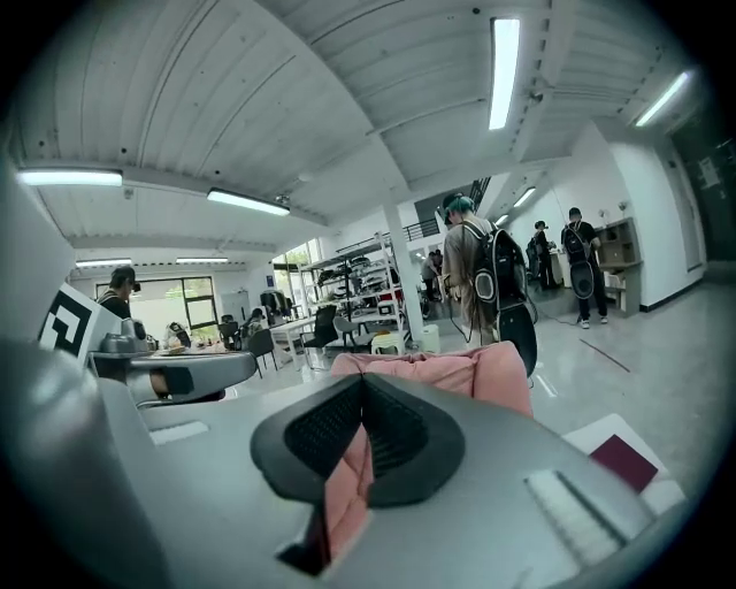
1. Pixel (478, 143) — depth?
approx. 5.7 feet
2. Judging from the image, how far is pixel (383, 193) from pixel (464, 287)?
approx. 8.4 feet
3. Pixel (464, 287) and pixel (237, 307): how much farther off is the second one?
approx. 11.4 feet
